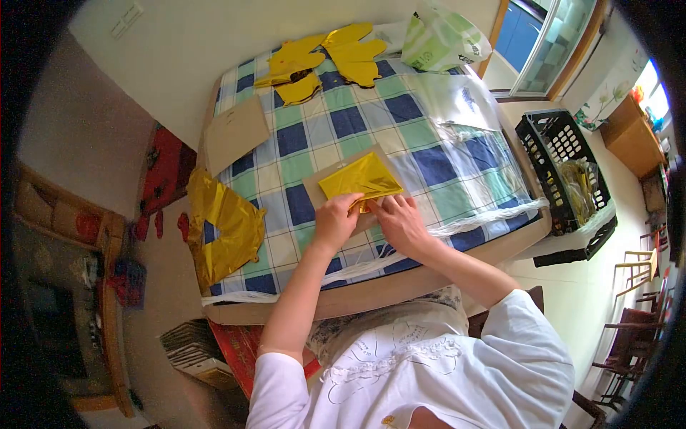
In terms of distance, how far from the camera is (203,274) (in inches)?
17.63

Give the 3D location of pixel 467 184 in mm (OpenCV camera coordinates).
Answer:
(263, -62, 431)

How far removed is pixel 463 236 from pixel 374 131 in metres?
0.309

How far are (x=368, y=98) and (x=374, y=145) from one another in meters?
0.153

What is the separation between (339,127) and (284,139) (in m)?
0.141

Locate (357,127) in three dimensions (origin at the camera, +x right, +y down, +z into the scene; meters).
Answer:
(0.022, -0.204, 0.501)

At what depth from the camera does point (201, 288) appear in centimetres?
44.5

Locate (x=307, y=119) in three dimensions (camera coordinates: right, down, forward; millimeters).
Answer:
(-105, -238, 521)

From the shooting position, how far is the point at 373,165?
46.1 centimetres

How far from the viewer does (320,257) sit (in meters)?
0.360

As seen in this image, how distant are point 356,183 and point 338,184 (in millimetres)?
39

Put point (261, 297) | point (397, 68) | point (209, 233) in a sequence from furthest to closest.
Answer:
point (397, 68) > point (209, 233) > point (261, 297)

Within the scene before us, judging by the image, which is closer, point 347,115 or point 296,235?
point 296,235

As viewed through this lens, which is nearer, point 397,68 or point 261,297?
point 261,297

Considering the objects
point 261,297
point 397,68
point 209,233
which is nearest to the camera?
point 261,297

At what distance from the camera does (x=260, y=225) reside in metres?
0.461

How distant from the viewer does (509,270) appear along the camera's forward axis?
1.035 metres

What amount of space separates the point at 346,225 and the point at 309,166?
0.184 m

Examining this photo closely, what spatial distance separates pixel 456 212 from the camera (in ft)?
1.370

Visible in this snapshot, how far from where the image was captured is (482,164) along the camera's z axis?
1.482 ft

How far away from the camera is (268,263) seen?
0.436 m

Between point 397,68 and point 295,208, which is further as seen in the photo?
point 397,68

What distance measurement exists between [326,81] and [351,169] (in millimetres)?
309
